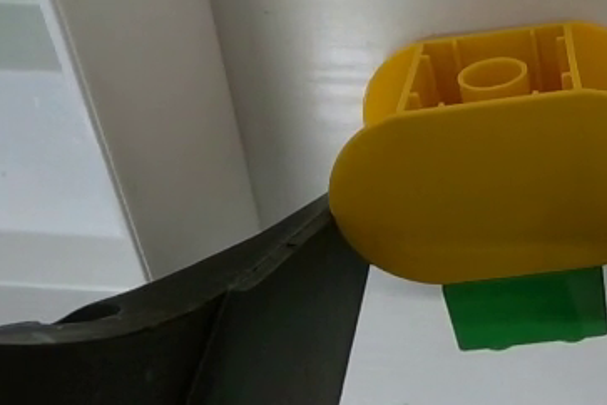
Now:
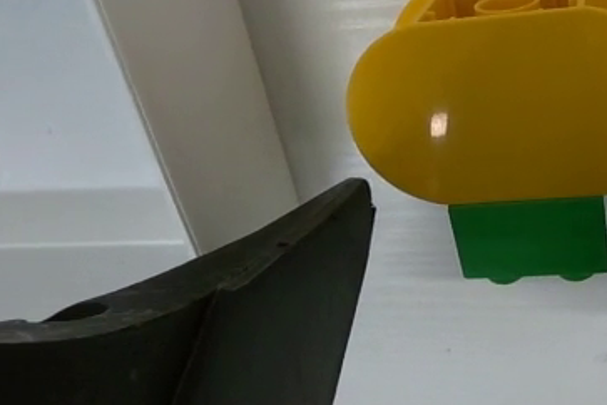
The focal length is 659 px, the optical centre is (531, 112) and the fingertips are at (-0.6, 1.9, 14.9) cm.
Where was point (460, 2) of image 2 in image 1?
[439, 70]
